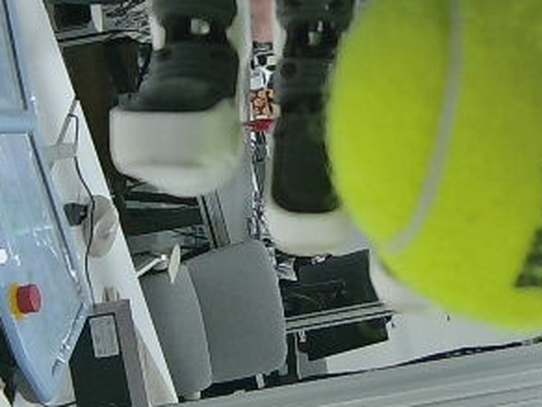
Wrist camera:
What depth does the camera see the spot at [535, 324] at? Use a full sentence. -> The camera is separated from the spot at [535, 324] by 0.12 m.
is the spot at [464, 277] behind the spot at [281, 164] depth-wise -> no
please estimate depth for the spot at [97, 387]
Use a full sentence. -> The camera's distance to the spot at [97, 387] comes out to 1.09 m.
